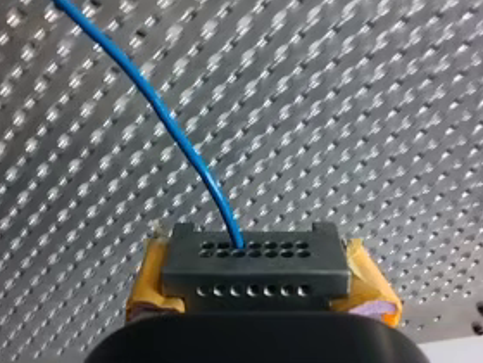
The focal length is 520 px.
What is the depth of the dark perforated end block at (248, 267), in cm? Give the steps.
True span ≈ 4.0 cm
Edge pixels: (163, 267), (347, 267)
Span in pixels = 347 - 163 = 184 px
Depth = focal length × true span / span in pixels = 520 × 4.0 / 184 = 11.3 cm
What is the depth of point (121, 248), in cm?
38.8
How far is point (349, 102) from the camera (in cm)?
33.3
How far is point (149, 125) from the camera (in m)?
0.326
